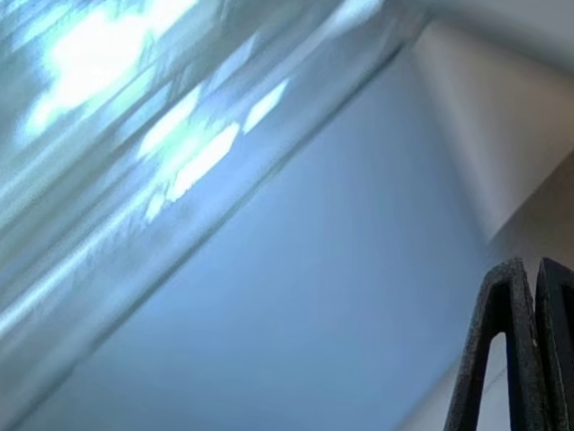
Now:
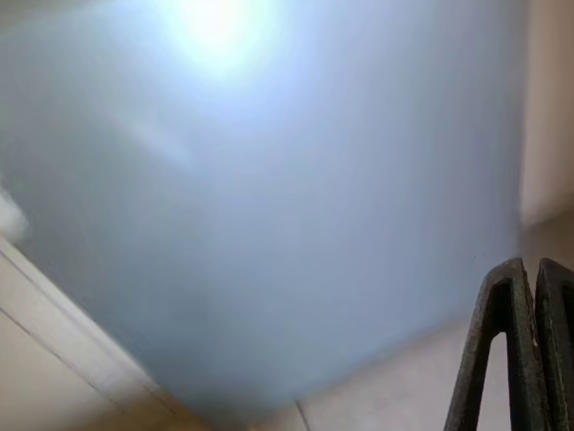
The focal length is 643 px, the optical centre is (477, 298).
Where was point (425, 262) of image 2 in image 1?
[419, 320]
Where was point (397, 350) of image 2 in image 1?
[424, 398]
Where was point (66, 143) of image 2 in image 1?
[36, 407]
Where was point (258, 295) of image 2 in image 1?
[274, 425]
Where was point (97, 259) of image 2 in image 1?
out of view
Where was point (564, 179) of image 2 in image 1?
[523, 176]
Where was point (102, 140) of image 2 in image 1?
[69, 387]
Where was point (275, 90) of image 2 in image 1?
[211, 264]
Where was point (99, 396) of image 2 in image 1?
out of view
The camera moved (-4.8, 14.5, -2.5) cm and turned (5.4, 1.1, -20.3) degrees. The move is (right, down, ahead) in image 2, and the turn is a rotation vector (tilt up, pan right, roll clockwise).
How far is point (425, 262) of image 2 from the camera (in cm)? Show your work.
Same point in image 1: (419, 320)
Lens distortion: small
Corrected for the turn = (419, 320) rotated by (-5.4, -1.1, 20.3) degrees = (392, 356)
Disparity in y = 356 - 262 = 94 px
Pixels from centre = 356 - 298 = 58 px
Depth = (focal length * move down - pixels from centre * move ahead) / disparity = (643 * 14.5 - 58 * (-2.5)) / 94 = (9323.5 - (-145)) / 94 = 9468.5 / 94 = 100.7 cm
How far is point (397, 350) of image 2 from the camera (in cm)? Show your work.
Same point in image 1: (424, 398)
Lens distortion: small
Corrected for the turn = (424, 398) rotated by (-5.4, -1.1, 20.3) degrees = (368, 433)
Disparity in y = 433 - 350 = 83 px
Pixels from centre = 433 - 298 = 135 px
Depth = (focal length * move down - pixels from centre * move ahead) / disparity = (643 * 14.5 - 135 * (-2.5)) / 83 = (9323.5 - (-337.5)) / 83 = 9661 / 83 = 116.4 cm
